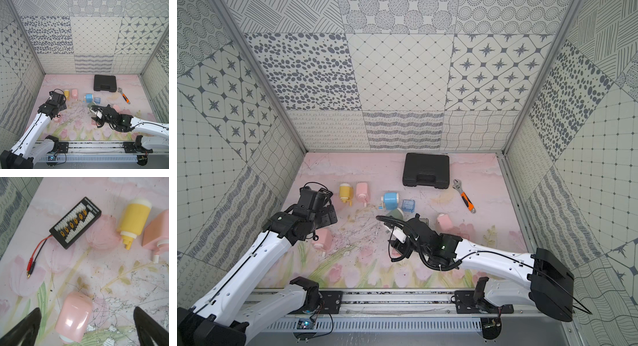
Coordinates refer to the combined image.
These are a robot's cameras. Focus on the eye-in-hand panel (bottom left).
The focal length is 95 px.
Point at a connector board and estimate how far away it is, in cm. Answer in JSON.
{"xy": [75, 222], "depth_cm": 26.2}
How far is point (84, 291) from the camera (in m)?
0.25
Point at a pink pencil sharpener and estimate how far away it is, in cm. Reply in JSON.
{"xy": [75, 317], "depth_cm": 16.5}
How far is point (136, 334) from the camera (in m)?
0.23
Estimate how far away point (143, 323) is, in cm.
8.1
